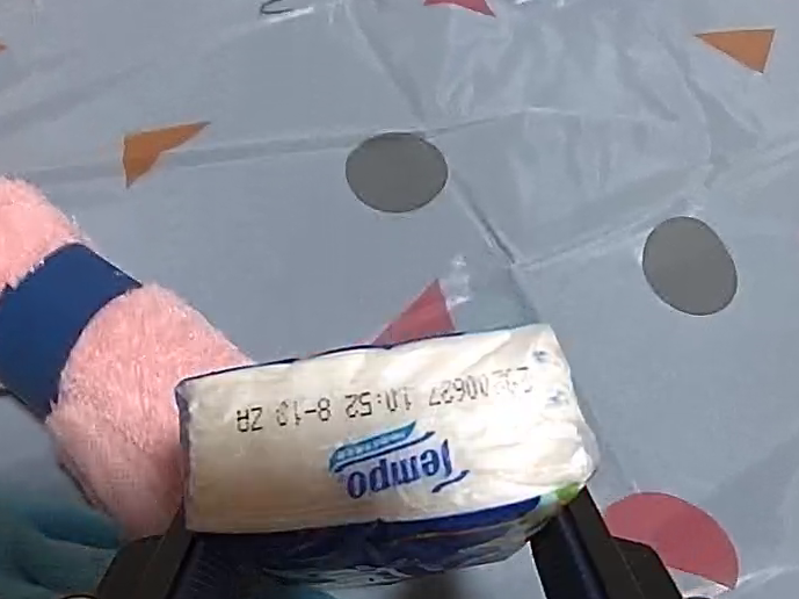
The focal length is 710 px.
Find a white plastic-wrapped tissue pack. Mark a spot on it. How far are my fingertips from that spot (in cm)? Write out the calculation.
Where the fingertips would meet: at (391, 483), depth ≈ 12.9 cm
White plastic-wrapped tissue pack: at (365, 463), depth ≈ 9.0 cm
Forward = object depth - fingertip depth = 9.0 - 12.9 = -3.9 cm
Right of the fingertips ≈ -0.4 cm
Down from the fingertips ≈ -1.4 cm
Distance = √(forward² + right² + down²) = √((-3.9)² + (-0.4)² + (-1.4)²) = 4.2 cm
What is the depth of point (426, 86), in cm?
23.2
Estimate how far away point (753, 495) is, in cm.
16.0
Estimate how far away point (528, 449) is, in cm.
9.0
